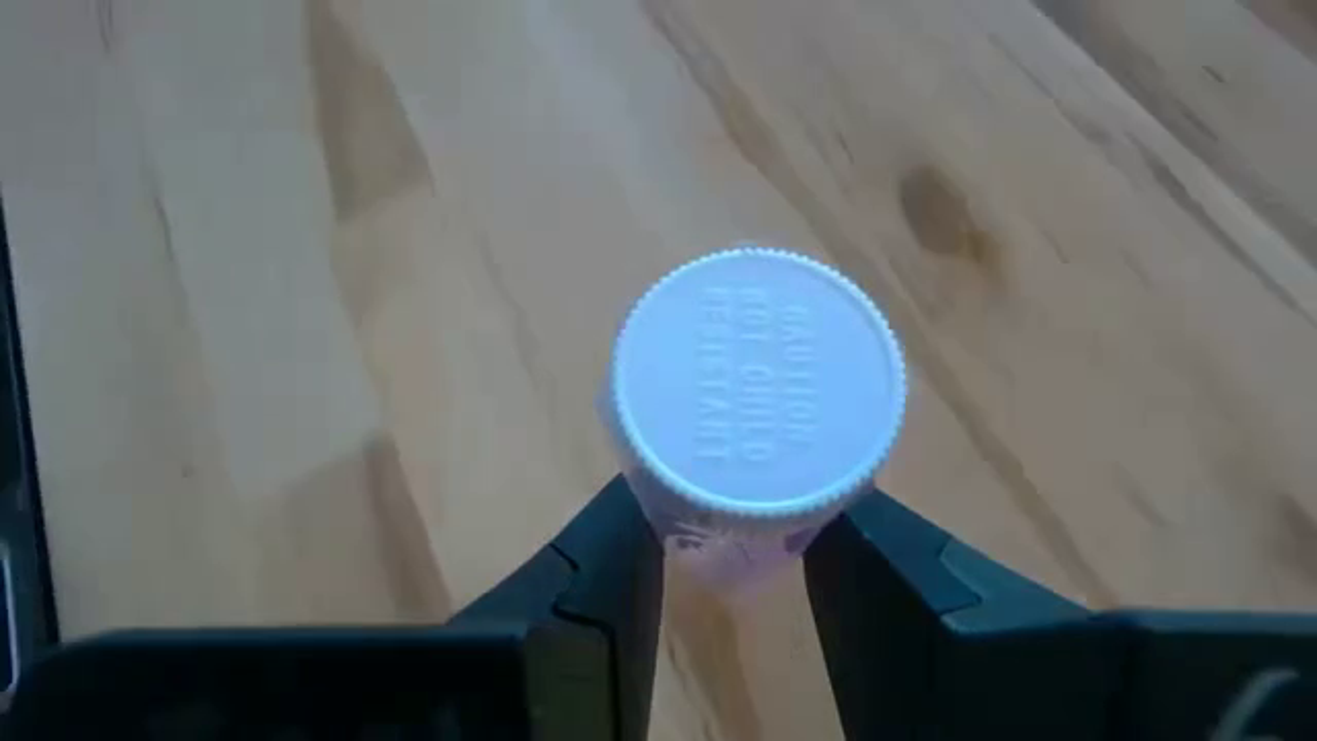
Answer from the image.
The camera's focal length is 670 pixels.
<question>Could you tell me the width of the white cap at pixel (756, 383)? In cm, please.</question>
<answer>2.7 cm</answer>
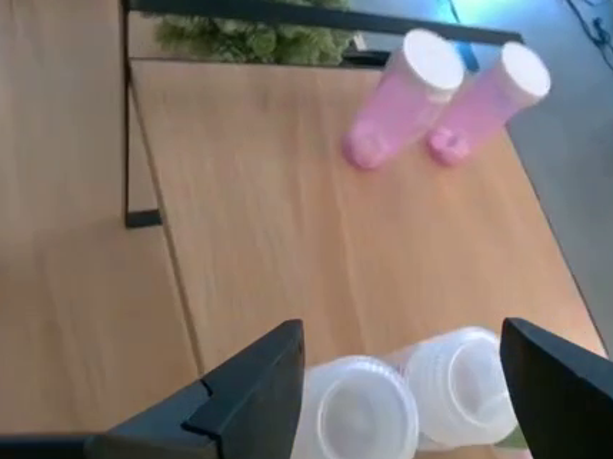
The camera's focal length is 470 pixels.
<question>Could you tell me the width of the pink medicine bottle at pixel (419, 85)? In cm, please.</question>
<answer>2.6 cm</answer>
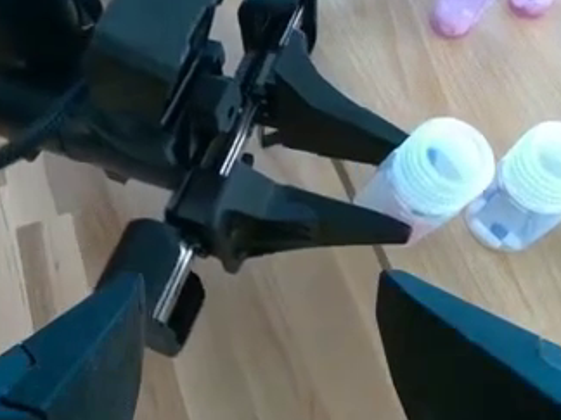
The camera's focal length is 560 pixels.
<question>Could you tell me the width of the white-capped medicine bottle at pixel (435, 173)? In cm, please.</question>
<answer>3.2 cm</answer>
